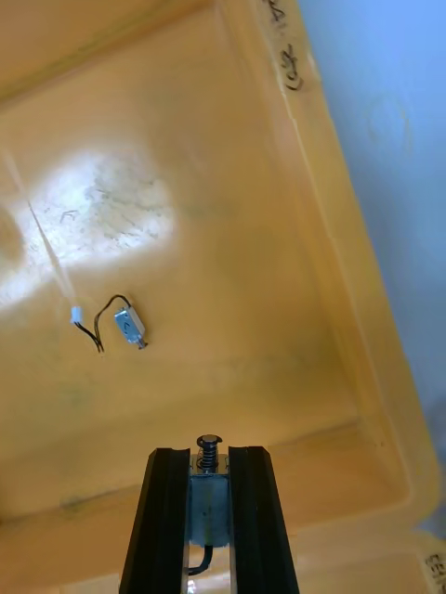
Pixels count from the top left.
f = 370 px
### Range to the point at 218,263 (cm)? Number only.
22.7

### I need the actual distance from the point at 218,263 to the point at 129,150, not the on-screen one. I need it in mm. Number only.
85

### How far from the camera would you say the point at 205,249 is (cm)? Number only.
22.5

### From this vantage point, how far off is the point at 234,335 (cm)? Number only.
23.7

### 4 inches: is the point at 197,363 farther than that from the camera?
yes

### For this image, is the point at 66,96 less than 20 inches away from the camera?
yes

